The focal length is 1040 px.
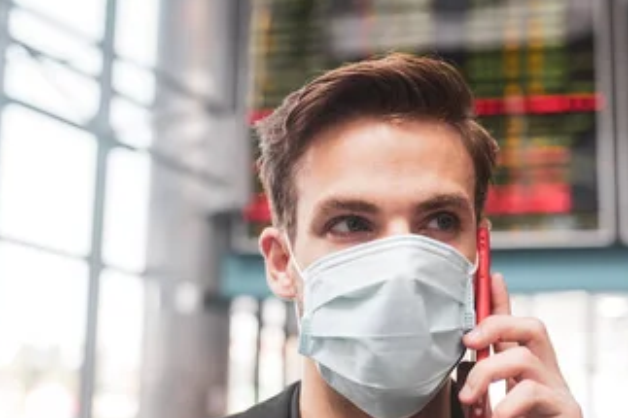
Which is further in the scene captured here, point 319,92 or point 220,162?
point 220,162

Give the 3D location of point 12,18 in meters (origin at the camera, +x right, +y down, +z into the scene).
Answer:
(-1.10, -0.69, 3.86)

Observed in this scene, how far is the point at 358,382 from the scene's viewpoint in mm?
1475

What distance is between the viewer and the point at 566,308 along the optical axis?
4193 millimetres

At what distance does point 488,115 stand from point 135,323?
1.70 metres

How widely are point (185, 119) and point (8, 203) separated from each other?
98 cm

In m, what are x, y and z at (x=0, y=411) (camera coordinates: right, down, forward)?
(-1.13, 0.73, 3.77)

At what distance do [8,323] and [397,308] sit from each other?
8.77 ft

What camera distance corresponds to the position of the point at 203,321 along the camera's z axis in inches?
174

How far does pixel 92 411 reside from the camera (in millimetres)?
4166

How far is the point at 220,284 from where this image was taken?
14.4 feet

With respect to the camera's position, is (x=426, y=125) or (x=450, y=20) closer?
(x=426, y=125)

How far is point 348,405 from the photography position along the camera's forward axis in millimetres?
1578

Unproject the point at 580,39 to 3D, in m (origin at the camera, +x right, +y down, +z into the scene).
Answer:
(1.08, -0.68, 4.20)

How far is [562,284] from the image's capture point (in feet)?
13.2

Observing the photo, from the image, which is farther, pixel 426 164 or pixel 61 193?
pixel 61 193

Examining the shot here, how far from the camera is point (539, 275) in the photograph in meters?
4.06

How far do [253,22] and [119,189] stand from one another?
91 cm

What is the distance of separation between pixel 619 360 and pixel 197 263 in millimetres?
1813

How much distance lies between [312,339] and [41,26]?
284cm

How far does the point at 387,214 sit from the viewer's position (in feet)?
4.94
